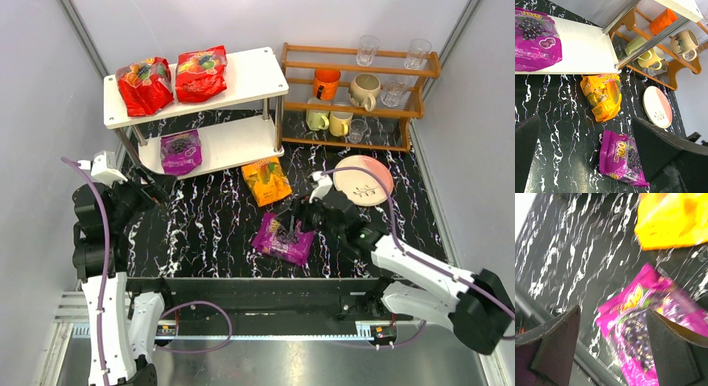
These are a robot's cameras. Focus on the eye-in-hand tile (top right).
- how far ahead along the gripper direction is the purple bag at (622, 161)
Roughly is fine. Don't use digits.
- Seven centimetres
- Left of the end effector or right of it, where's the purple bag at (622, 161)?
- Right
